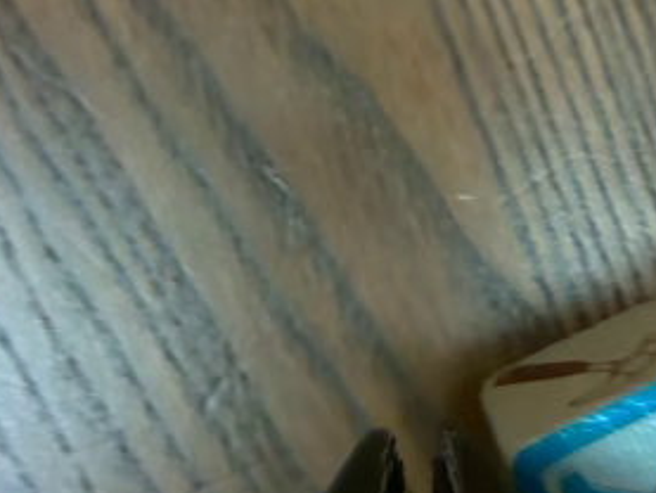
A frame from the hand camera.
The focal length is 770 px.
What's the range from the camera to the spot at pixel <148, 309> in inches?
4.6 inches
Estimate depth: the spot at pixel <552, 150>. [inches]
4.3 inches
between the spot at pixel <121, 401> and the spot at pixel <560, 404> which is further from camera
the spot at pixel <121, 401>
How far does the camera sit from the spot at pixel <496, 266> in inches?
4.4 inches
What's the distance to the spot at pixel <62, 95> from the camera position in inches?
4.6 inches
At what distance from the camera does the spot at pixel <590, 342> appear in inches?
4.1 inches
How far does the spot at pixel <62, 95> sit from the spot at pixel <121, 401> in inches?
1.8 inches
